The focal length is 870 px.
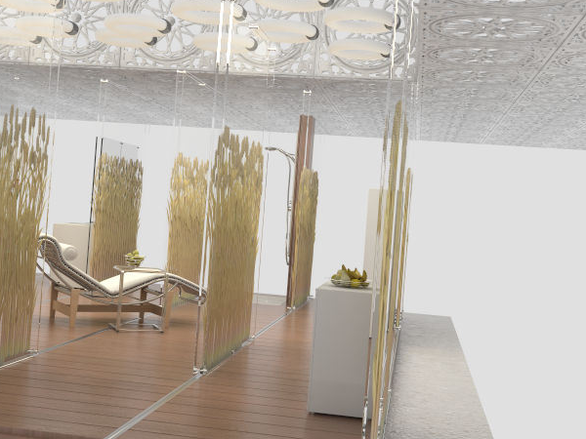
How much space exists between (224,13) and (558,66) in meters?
4.16

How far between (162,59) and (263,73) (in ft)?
12.9

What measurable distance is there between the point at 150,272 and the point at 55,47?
2.36m

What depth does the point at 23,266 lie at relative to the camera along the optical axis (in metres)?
5.81

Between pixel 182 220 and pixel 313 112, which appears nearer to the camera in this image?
pixel 182 220

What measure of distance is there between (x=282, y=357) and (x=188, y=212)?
3413mm

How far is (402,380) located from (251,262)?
1588mm

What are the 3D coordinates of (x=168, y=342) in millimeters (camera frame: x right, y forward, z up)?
(-1034, 7170, -1024)

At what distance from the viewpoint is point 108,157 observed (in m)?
10.7

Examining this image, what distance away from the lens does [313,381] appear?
197 inches

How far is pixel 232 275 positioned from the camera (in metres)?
6.55

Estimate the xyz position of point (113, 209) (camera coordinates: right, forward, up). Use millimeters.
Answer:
(-2301, 11051, 132)

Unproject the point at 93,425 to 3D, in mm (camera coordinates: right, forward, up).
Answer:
(-1014, 4381, -1047)

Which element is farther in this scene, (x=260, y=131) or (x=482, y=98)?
(x=482, y=98)

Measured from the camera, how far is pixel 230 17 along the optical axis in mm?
6114

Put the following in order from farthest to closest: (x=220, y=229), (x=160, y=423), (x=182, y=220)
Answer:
(x=182, y=220)
(x=220, y=229)
(x=160, y=423)

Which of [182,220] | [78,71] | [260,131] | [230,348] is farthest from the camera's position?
[78,71]

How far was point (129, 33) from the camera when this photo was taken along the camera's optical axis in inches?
376

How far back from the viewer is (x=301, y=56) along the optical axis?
1047cm

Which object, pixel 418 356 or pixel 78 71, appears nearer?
pixel 418 356

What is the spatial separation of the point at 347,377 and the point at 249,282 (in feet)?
7.83

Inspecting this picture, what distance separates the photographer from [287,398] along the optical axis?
17.7 ft

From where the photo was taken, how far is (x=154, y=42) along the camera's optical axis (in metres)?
10.0
